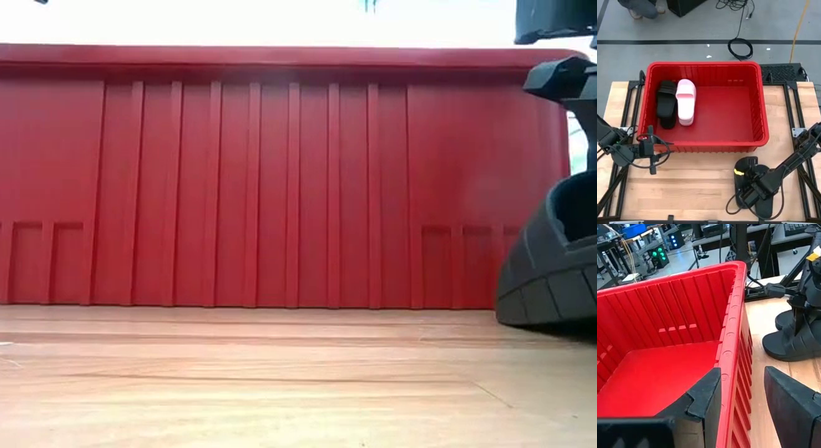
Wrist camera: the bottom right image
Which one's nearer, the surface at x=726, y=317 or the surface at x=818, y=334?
surface at x=726, y=317
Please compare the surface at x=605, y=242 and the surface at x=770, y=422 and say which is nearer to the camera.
surface at x=770, y=422
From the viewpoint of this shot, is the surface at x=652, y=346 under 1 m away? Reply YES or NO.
YES.
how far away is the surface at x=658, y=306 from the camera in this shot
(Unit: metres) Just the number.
0.527
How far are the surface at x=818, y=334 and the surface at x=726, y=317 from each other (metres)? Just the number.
0.238
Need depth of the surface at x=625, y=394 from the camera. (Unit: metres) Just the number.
0.493
